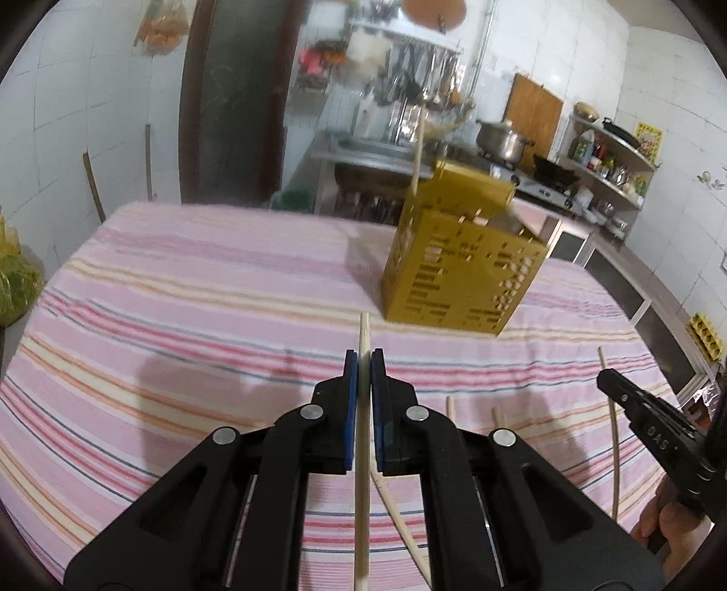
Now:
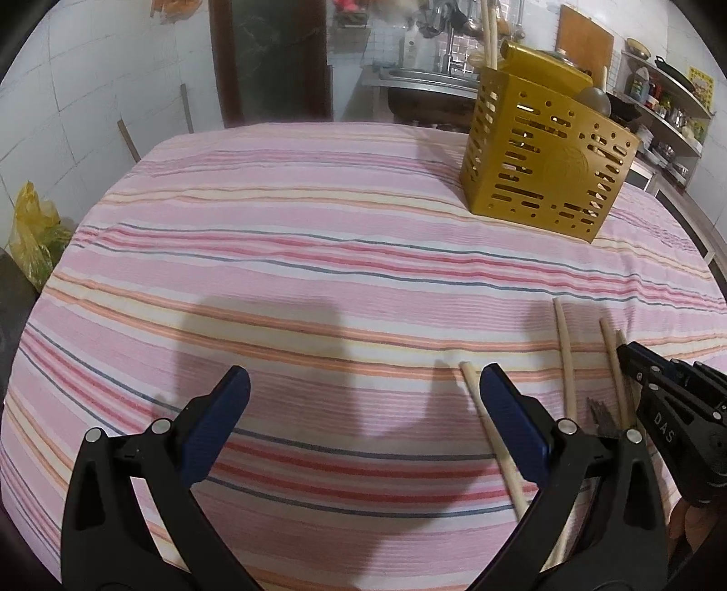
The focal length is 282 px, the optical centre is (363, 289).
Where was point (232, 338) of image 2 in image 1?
[195, 427]
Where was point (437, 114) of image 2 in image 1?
[380, 187]
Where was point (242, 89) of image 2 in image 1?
[201, 140]
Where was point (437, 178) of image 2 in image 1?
[360, 285]
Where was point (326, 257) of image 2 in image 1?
[262, 366]
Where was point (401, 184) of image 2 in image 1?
[328, 293]
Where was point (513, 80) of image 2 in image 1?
[426, 216]
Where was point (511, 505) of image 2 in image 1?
[405, 547]
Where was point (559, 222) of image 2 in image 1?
[465, 323]
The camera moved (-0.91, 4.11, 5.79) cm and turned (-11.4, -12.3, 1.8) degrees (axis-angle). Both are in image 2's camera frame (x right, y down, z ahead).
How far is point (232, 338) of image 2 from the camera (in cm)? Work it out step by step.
In image 1: (195, 427)
Lens distortion: too large to triangulate
Depth by eye ≈ 14.4 cm
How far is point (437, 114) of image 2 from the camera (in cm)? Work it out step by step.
In image 1: (380, 187)
Lens distortion: too large to triangulate
Depth by eye ≈ 86.6 cm
